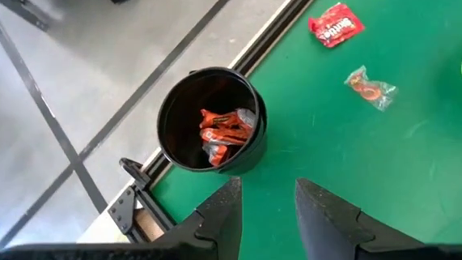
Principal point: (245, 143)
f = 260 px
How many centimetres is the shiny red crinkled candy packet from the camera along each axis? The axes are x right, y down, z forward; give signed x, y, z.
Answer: (15.6, -19.9, 44.2)
